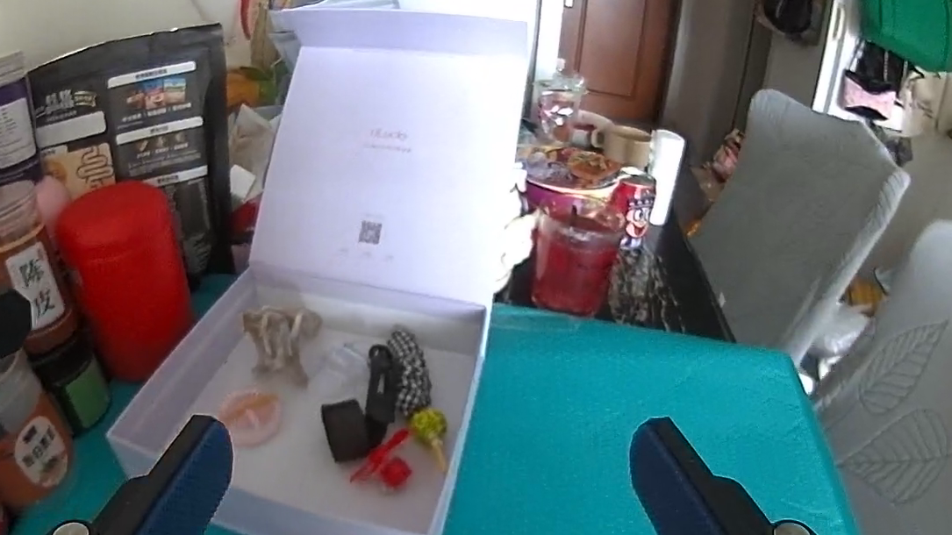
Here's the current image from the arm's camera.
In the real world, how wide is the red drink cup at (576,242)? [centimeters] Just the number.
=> 7.5
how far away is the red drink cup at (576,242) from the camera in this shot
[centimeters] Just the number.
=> 47.6
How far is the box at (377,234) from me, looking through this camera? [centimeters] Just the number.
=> 45.6
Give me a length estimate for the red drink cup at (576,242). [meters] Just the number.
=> 0.106
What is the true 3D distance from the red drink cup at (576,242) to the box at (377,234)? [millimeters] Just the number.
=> 178
